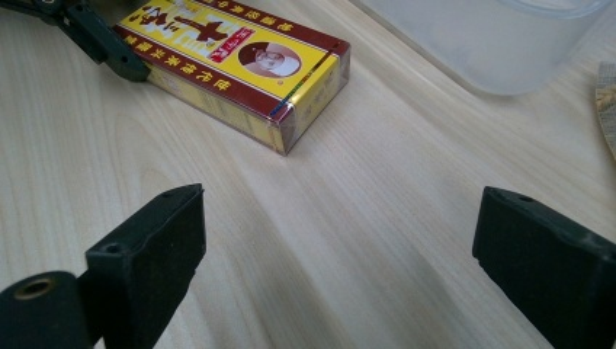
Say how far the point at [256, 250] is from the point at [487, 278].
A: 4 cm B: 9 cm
B
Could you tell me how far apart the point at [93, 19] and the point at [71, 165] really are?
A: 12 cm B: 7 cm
B
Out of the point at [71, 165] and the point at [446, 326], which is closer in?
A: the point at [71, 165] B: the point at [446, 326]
B
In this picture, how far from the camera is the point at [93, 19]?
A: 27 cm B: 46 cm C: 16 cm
C
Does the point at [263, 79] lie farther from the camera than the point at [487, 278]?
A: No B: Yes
B
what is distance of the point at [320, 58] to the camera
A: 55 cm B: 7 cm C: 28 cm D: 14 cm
D
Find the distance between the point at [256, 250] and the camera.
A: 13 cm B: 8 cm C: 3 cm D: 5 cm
A
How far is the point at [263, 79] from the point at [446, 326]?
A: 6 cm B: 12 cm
B
